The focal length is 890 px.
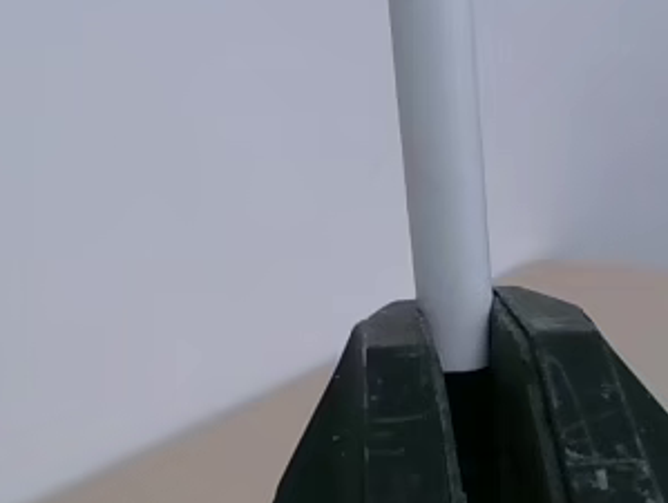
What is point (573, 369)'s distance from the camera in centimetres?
7.4

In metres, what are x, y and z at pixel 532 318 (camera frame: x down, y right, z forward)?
(0.006, 0.019, 0.084)

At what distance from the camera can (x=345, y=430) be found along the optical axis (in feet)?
0.232

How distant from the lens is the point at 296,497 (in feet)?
0.218

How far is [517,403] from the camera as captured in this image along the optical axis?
3.05 inches

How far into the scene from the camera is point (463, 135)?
8.8 cm

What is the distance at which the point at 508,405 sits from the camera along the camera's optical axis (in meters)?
0.081

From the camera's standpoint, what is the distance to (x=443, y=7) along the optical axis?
0.285 ft

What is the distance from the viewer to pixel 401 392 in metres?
0.074

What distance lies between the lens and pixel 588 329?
80 millimetres
